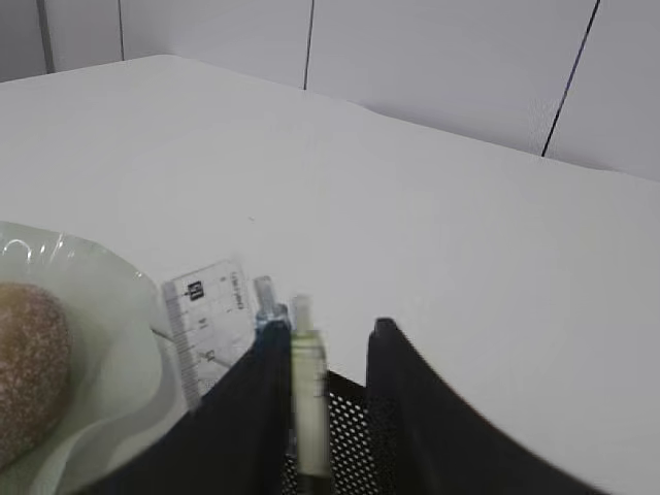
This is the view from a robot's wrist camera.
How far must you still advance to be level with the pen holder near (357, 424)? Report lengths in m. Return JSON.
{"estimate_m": 0.027}
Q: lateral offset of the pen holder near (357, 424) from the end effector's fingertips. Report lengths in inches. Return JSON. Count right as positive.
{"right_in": 0.4}
